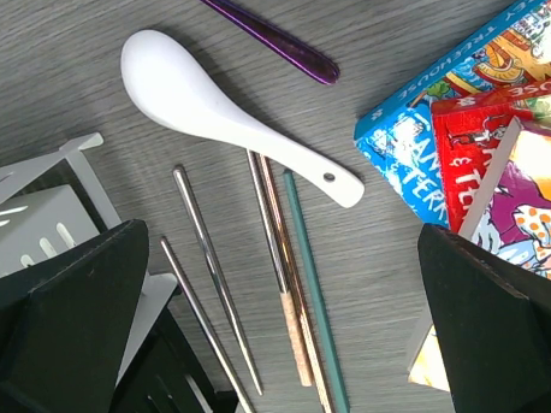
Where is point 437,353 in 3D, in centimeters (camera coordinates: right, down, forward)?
(7.2, 6.5, 21.0)

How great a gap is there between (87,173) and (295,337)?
159 mm

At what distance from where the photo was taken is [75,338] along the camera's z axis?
0.342 ft

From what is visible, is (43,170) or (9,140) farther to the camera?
(9,140)

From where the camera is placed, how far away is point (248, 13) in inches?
8.09

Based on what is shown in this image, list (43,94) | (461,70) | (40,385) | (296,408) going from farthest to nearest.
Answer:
(296,408) → (43,94) → (461,70) → (40,385)

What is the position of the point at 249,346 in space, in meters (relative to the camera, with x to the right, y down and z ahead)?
(-0.017, 0.093, 0.324)

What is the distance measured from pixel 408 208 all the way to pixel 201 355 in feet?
0.617

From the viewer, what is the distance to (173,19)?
0.217 meters

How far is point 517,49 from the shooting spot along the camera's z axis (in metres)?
0.168

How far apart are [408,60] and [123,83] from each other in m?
0.142

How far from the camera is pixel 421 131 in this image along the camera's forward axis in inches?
7.62

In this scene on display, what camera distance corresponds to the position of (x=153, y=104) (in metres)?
0.223

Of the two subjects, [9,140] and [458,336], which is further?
[9,140]

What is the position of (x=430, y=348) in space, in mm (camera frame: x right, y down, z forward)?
(68, 63, 210)

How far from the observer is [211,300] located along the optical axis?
0.309 m

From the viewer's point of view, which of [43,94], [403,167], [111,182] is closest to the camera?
[403,167]

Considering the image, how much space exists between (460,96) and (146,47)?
0.461 feet

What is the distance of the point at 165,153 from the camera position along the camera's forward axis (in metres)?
0.257

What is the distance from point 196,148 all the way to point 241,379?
18.1cm

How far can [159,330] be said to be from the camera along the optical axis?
0.303 metres

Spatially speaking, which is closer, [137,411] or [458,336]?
[458,336]

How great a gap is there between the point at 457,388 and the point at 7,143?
27.3 centimetres
